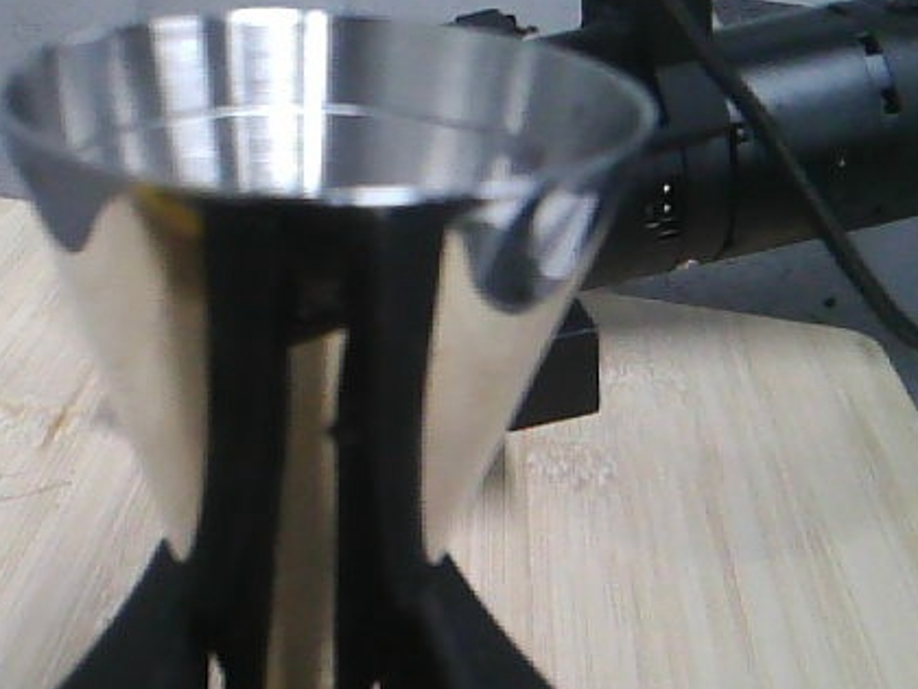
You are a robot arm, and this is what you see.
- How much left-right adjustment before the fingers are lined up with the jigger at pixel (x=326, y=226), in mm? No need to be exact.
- 1 millimeter right
